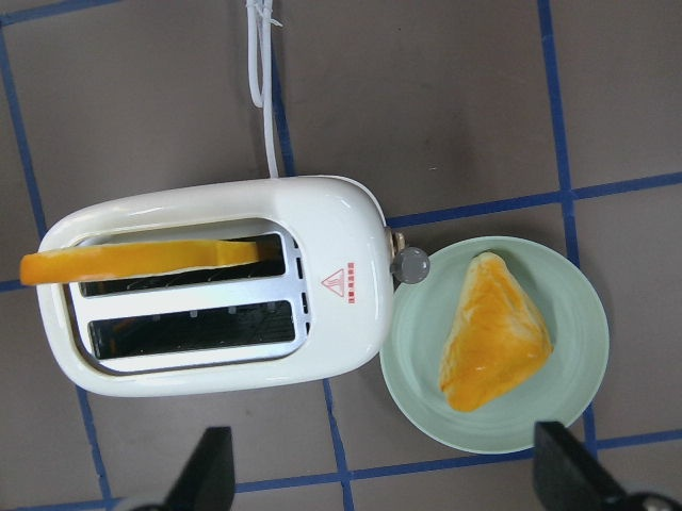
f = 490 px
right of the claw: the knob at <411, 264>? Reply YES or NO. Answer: YES
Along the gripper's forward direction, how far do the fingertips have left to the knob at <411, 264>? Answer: The knob at <411, 264> is 16.2cm ahead.
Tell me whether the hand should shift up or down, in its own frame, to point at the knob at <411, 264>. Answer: Shift up.
